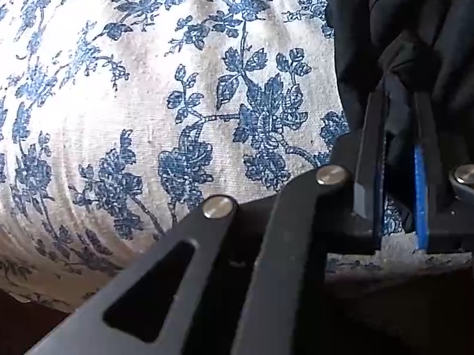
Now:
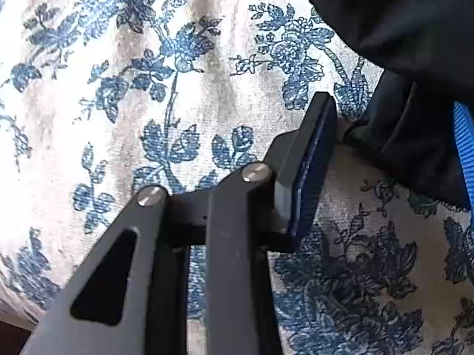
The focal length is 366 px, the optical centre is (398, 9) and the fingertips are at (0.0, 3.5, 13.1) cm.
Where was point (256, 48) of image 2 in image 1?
[300, 7]
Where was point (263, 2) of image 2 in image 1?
out of view
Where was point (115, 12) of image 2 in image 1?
out of view
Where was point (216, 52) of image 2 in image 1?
[271, 9]
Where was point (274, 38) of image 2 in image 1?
[312, 2]
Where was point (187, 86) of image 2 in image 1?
[254, 28]
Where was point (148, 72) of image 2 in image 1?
[222, 23]
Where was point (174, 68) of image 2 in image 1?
[242, 19]
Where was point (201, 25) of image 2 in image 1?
out of view
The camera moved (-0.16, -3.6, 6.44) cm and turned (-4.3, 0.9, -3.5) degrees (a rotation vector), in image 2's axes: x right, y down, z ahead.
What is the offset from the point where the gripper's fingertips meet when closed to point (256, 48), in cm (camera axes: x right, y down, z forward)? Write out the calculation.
Same point in image 1: (300, 7)
Lens distortion: small
Without the rotation = (300, 7) rotated by (4.3, -0.9, 3.5) degrees = (295, -27)
Disparity in y = -27 - 48 = -75 px
Pixels from centre = -27 - 9 = -36 px
Depth = (focal length * move down - pixels from centre * move ahead) / disparity = (366 * (-3.6) - (-36) * 6.44) / (-75) = (-1317.6 - (-231.84)) / (-75) = -1085.76 / (-75) = 14.5 cm
Right of the camera ≈ -6.0 cm
Down from the camera ≈ 1.6 cm
Offset = (right, down, depth) - fingertips = (-6.0, 1.6, 14.5) - (0.0, 3.5, 13.1) = (-6.0, -1.9, 1.4) cm
Between the fingers? no
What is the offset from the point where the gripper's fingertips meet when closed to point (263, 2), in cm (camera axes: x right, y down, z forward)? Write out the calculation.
Same point in image 1: out of view, so can't triangulate
Estimated depth ≈ 16.2 cm
Right of the camera ≈ -6.3 cm
Down from the camera ≈ -0.3 cm
Offset = (right, down, depth) - fingertips = (-6.3, -0.3, 16.2) - (0.0, 3.5, 13.1) = (-6.3, -3.8, 3.1) cm
Between the fingers? no
